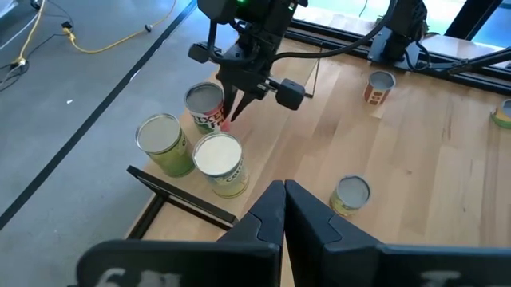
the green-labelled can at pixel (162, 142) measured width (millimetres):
59
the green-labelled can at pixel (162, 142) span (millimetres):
109
